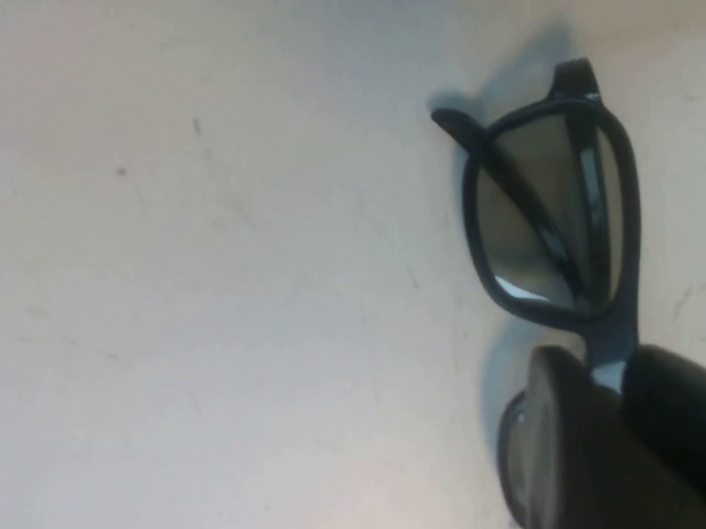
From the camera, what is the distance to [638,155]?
0.202m

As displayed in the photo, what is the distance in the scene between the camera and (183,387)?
0.664ft

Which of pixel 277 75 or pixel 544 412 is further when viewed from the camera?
pixel 277 75

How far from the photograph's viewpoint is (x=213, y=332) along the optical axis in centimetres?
20.0

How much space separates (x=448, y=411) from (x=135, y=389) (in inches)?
3.87

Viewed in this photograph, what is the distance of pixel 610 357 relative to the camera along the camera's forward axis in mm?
201

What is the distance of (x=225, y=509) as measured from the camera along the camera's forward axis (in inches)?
8.34

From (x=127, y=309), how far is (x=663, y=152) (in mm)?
168

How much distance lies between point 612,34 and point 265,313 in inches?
5.15

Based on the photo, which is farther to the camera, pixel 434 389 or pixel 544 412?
pixel 434 389

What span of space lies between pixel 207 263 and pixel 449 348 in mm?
80

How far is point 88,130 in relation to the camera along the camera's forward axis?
18.5cm

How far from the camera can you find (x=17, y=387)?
19.7cm

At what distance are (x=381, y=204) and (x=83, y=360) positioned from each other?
0.327 feet

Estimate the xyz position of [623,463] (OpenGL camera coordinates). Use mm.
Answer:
(34, -23, -81)

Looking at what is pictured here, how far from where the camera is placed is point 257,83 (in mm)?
188

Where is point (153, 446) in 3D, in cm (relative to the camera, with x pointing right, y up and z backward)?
(-5.8, -5.4, -20.6)

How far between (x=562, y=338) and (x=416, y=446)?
0.192 ft

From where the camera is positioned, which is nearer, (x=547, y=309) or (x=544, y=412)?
(x=544, y=412)

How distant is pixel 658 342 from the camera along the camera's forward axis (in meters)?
0.216

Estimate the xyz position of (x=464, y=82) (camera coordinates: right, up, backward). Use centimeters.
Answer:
(3.5, 5.5, -19.3)
